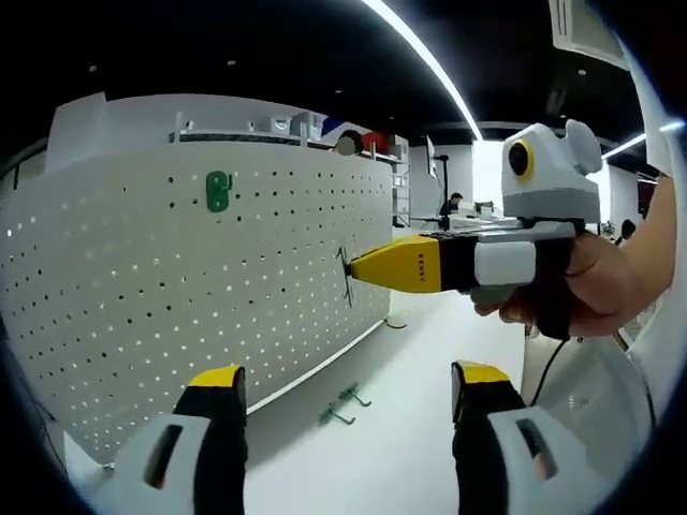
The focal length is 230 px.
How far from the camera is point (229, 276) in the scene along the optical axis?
0.24 metres

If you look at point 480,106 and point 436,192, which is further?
point 436,192

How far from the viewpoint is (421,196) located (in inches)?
198.82

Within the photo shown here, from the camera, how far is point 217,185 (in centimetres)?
20.5

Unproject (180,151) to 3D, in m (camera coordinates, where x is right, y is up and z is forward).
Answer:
(-0.167, 0.111, 0.163)

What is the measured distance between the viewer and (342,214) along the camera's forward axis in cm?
37.0

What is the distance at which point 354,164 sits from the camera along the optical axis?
371 millimetres

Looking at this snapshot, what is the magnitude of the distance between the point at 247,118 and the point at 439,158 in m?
2.35

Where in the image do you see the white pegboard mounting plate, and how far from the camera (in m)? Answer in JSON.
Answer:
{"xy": [161, 290], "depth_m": 0.175}

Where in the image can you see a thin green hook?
(346, 277)

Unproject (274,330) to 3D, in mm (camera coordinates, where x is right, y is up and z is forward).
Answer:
(-102, -97, 300)

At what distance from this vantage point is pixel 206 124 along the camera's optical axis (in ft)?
6.29

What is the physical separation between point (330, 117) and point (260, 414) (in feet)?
13.26

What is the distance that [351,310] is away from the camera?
17.14 inches

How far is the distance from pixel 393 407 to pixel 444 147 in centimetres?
591.4

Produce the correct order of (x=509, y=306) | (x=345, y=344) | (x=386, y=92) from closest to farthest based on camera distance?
(x=509, y=306) < (x=345, y=344) < (x=386, y=92)

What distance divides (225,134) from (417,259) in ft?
8.13

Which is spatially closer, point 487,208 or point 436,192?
point 487,208

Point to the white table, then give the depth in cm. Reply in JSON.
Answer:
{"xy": [419, 354], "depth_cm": 41.5}

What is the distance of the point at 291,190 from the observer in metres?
0.28
